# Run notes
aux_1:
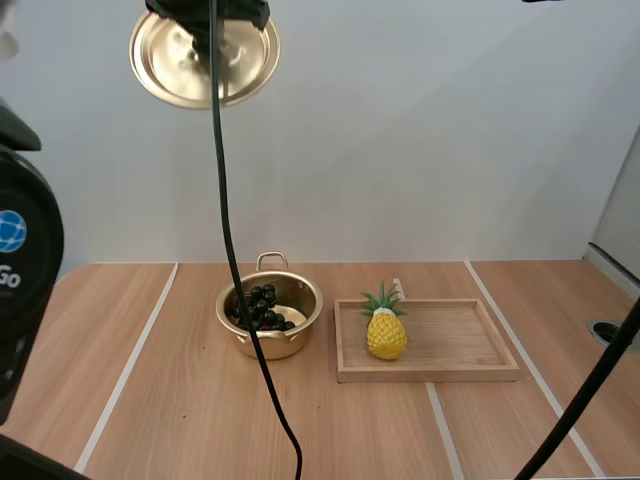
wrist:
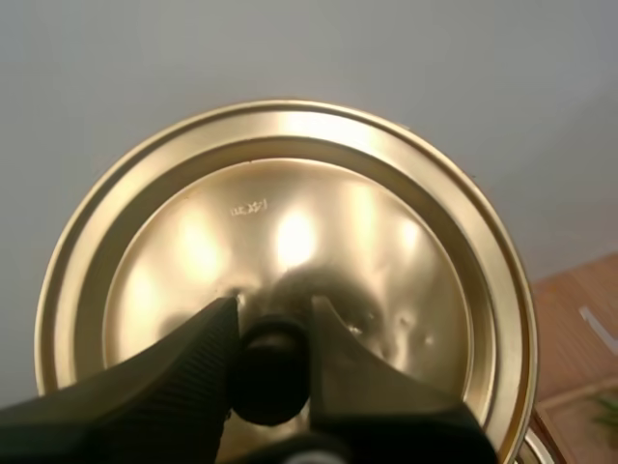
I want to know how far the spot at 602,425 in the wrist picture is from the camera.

0.413 meters

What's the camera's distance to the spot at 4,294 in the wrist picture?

0.311 meters

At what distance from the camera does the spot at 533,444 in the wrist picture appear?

0.371 meters

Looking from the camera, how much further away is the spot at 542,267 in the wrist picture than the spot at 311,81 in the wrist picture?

0.275 meters

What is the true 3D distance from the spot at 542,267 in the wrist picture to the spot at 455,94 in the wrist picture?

0.354 meters

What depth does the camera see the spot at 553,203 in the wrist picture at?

0.417 meters

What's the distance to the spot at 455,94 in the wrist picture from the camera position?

0.281 meters

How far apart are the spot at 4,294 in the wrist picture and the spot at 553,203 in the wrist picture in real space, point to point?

0.544 meters

